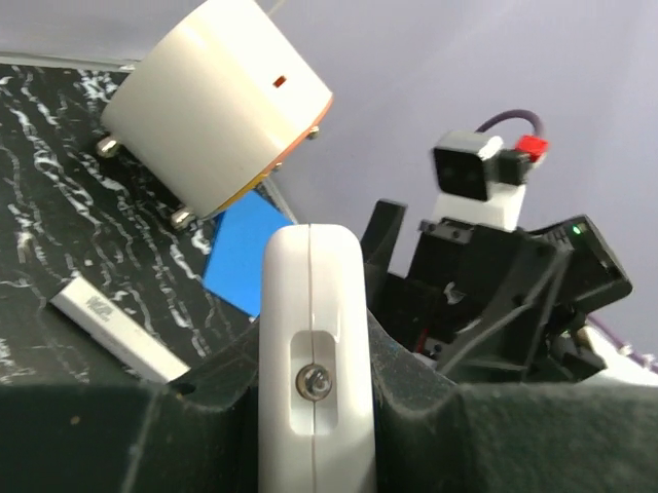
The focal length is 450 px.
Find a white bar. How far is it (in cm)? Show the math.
Pixel: (81, 302)
Opposite edges: (108, 349), (132, 320)
Apparent size = sqrt((132 - 108)^2 + (349 - 320)^2) = 38 px
Actual size: about 3.6 cm
Distance = focal length * actual size / apparent size = 450 * 3.6 / 38 = 42.6 cm
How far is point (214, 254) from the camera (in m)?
0.632
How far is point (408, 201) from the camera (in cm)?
81.6
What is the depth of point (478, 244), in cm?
29.1
